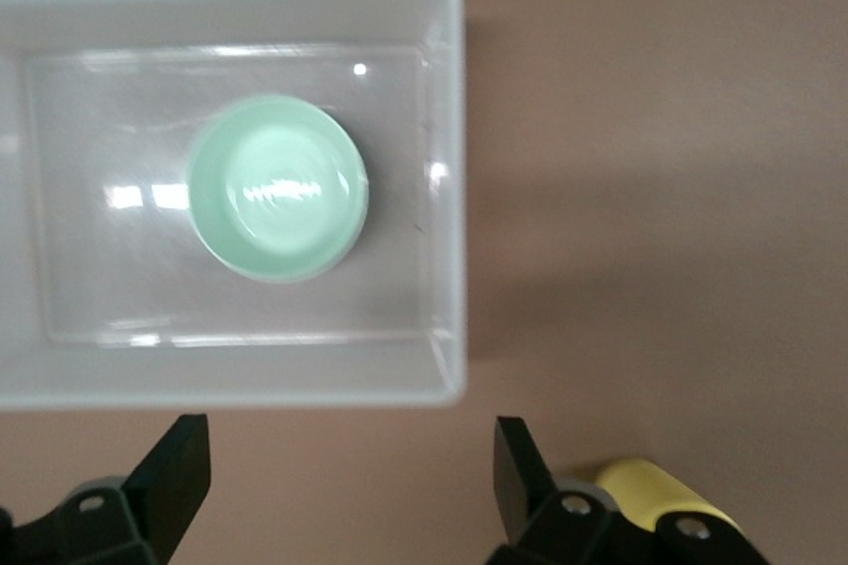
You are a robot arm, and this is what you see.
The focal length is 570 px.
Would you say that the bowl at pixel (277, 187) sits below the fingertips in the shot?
No.
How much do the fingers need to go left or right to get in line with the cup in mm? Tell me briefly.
Maybe 192 mm to the right.
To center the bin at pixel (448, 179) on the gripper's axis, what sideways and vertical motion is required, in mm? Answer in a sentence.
Go 47 mm to the right and 85 mm up.
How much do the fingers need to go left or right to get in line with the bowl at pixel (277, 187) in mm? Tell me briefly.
Maybe 70 mm to the left.
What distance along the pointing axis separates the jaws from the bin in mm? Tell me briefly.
About 179 mm.
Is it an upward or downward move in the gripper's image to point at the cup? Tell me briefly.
Needs to go down.
